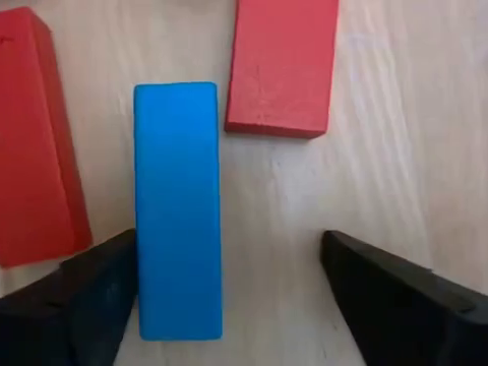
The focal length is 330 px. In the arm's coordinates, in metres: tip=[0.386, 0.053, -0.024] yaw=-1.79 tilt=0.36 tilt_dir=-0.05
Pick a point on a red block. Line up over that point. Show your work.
Red block: pixel (20, 188)
Spot straight below the gripper: (237, 240)
Offset right in the picture: about -0.058 m
Offset up in the picture: about 0.018 m
Picture right, in the arm's axes = (cos(yaw), sin(yaw)) = (cos(-1.79), sin(-1.79)) = (-0.217, -0.976)
Picture up, in the arm's axes = (-sin(yaw), cos(yaw)) = (0.976, -0.217)
Move = offset right * picture right + offset up * picture up = -0.058 * (-0.217, -0.976) + 0.018 * (0.976, -0.217) = (0.030, 0.053) m
New position = tip + move = (0.386, 0.053) + (0.030, 0.053) = (0.416, 0.106) m
Length of the move = sqrt(0.030^2 + 0.053^2) = 0.061 m
Already lined up (within 0.02 m)? 0.061 >= 0.02, so no
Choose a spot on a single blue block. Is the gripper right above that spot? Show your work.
Single blue block: pixel (175, 207)
Spot straight below the gripper: (237, 240)
Offset right in the picture: about -0.015 m
Offset up in the picture: about 0.013 m
Picture right, in the arm's axes = (cos(yaw), sin(yaw)) = (cos(-1.79), sin(-1.79)) = (-0.217, -0.976)
Picture up, in the arm's axes = (-sin(yaw), cos(yaw)) = (0.976, -0.217)
Move = offset right * picture right + offset up * picture up = -0.015 * (-0.217, -0.976) + 0.013 * (0.976, -0.217) = (0.016, 0.012) m
New position = tip + move = (0.386, 0.053) + (0.016, 0.012) = (0.402, 0.065) m
Length of the move = sqrt(0.016^2 + 0.012^2) = 0.02000 m
Lined up (within 0.02 m)? 0.02000 >= 0.02, so no
